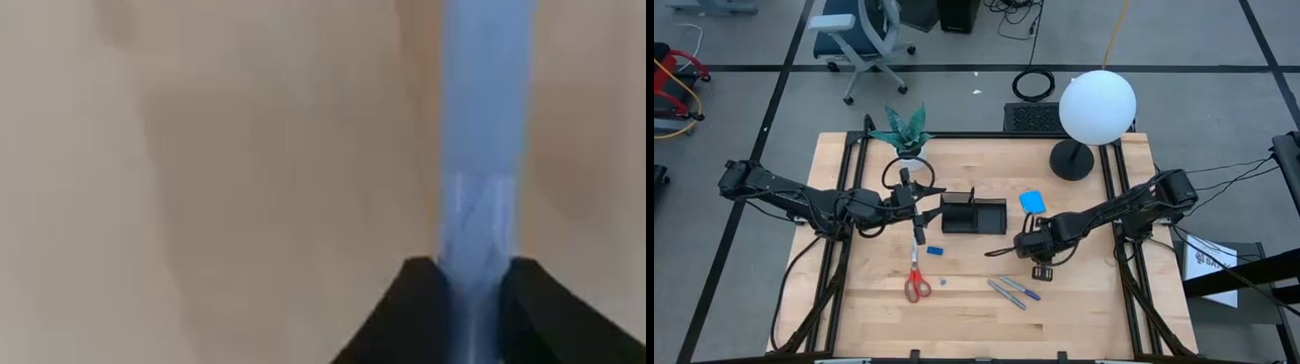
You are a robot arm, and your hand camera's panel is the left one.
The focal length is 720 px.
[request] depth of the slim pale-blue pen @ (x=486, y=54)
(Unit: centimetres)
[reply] 11.6 cm.
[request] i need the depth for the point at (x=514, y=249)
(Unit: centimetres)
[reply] 12.1 cm.
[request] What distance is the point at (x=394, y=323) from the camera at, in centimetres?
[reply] 8.1 cm.
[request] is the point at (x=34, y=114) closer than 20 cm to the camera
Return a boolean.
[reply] True
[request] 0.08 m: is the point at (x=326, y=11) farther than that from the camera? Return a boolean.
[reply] True
